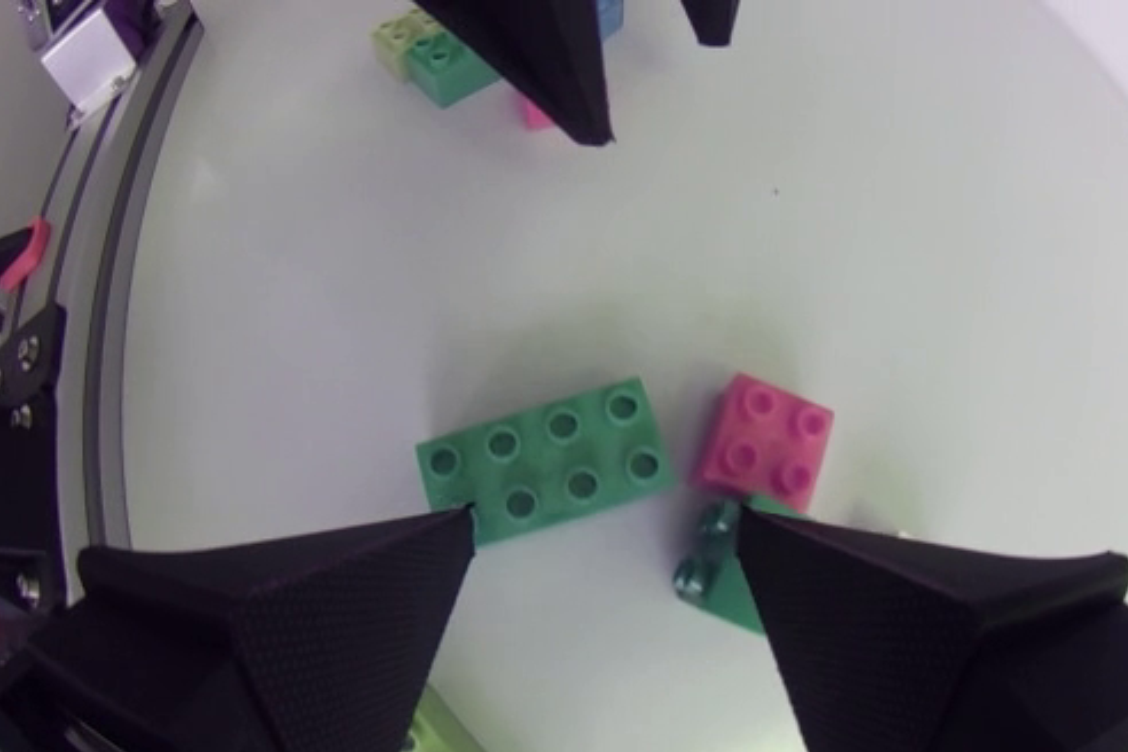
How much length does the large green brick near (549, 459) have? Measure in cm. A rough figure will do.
6 centimeters
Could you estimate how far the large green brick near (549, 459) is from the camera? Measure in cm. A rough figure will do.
13 centimeters
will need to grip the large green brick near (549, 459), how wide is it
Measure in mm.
30 millimeters
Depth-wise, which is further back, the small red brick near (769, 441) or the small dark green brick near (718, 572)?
The small red brick
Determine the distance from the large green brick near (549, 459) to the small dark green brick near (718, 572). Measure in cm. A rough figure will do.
5 centimeters
